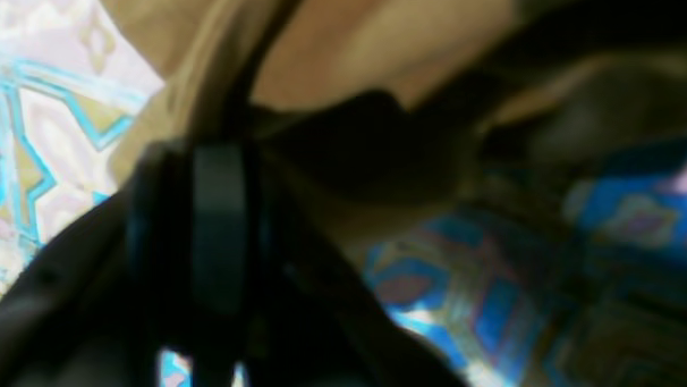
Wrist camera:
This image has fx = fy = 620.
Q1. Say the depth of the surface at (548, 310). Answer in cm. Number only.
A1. 16.1

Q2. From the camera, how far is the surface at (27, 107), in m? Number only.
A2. 0.191

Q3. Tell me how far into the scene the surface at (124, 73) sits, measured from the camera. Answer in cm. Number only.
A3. 17.1

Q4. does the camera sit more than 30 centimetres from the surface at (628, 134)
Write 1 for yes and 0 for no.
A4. 0

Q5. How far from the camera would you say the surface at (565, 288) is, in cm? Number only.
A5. 15.7

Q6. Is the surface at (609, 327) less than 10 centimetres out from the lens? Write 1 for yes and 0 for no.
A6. 0

